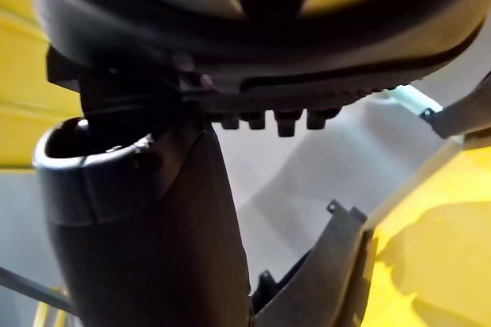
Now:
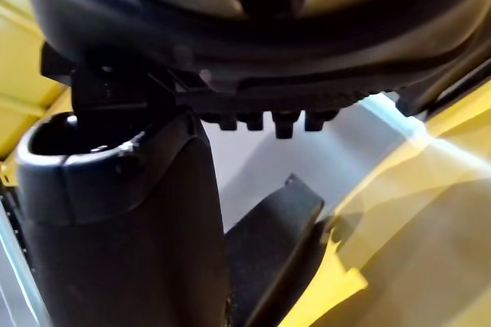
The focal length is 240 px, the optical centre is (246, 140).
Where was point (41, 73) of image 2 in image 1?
on the gripper
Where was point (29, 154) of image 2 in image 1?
on the gripper
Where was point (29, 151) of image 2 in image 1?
on the gripper
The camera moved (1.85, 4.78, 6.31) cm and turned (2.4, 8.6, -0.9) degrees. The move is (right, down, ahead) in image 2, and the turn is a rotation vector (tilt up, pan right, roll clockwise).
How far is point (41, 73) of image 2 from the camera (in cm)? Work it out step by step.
Match in image 1: it moves with the camera, so can't triangulate
Depth ≈ 7.5 cm
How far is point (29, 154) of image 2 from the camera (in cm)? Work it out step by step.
Match in image 1: it moves with the camera, so can't triangulate
Depth ≈ 5.0 cm
